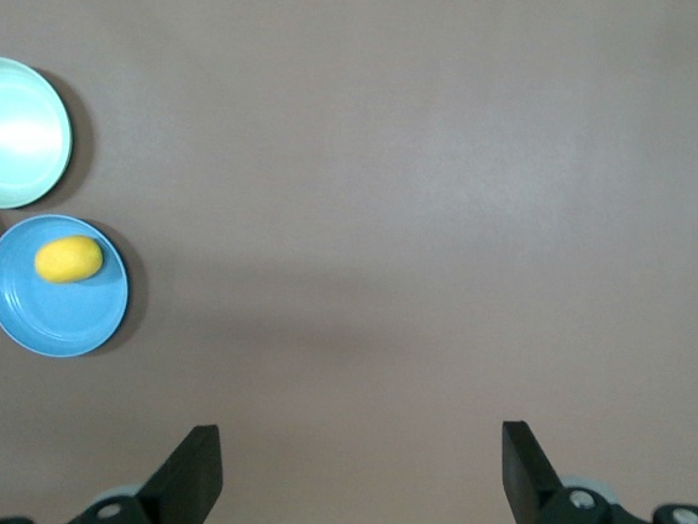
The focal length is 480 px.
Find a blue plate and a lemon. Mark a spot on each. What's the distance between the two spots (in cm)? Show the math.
Blue plate: pixel (54, 320), depth ≈ 67.3 cm
Lemon: pixel (72, 258), depth ≈ 60.2 cm
Gap across the image ≈ 11.5 cm
Depth gap = 67.3 − 60.2 = 7.1 cm
Straight-line distance = √(gap across the image² + depth gap²) = √(11.5² + 7.1²) = 13.5 cm
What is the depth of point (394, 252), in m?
0.66
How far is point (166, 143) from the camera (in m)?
0.66
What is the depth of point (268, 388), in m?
0.68
